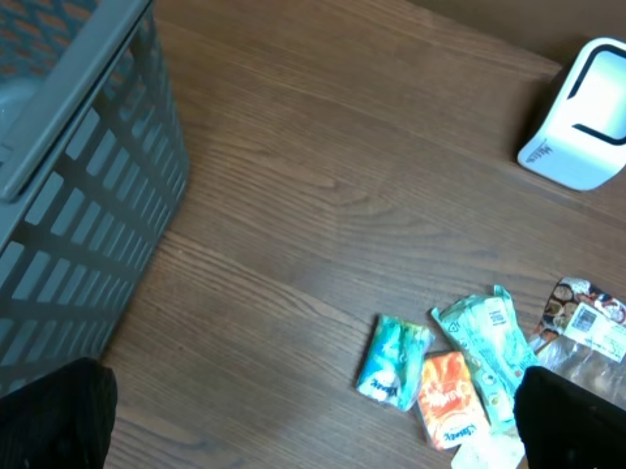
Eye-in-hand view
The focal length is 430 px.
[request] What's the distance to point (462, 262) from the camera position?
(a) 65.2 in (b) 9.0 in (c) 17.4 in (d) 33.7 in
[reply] (c)
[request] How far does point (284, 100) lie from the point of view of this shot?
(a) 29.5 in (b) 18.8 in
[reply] (b)
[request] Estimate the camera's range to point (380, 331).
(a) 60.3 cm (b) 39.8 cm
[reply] (b)
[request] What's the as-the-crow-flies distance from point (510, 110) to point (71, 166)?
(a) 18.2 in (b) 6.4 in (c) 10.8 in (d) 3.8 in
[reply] (a)
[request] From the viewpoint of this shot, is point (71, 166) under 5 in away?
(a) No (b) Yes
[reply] (a)
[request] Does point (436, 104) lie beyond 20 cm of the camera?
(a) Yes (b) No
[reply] (a)
